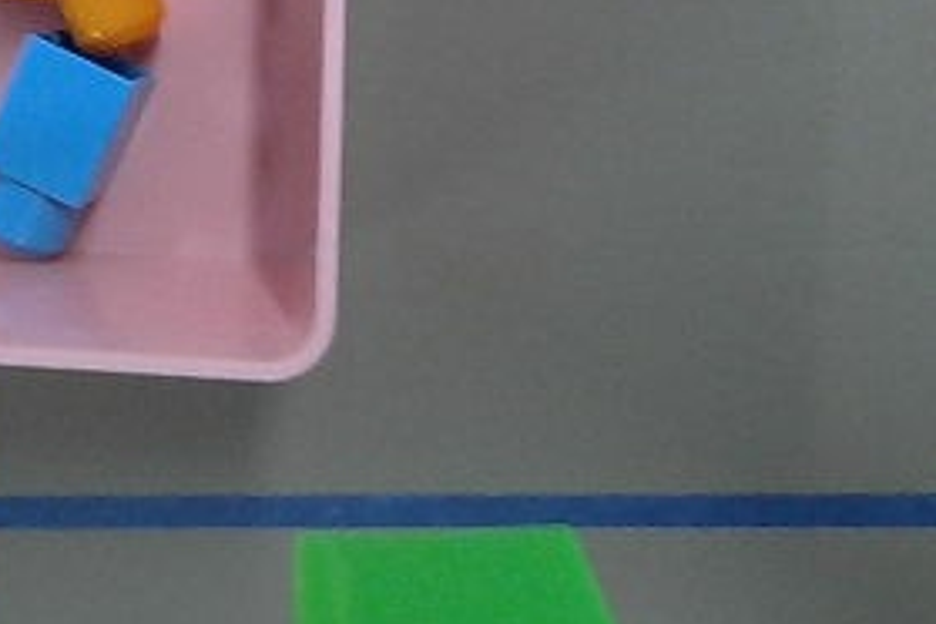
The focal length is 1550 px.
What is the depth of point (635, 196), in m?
0.436
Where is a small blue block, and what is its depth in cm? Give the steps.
Pixel: (68, 112)
Edge pixels: (7, 250), (89, 59)
Size in pixels = √((89 - 7)² + (250 - 59)²) = 208 px
True size ≈ 5.7 cm
Depth = focal length × true size / size in pixels = 1550 × 5.7 / 208 = 42.5 cm
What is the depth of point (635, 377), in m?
0.438
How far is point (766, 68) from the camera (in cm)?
43.1
